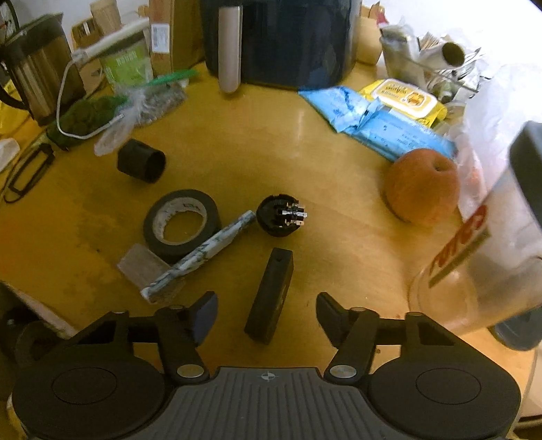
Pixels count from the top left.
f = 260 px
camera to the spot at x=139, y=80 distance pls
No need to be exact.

387mm

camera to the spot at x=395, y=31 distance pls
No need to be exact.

278mm

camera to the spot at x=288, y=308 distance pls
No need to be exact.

201mm

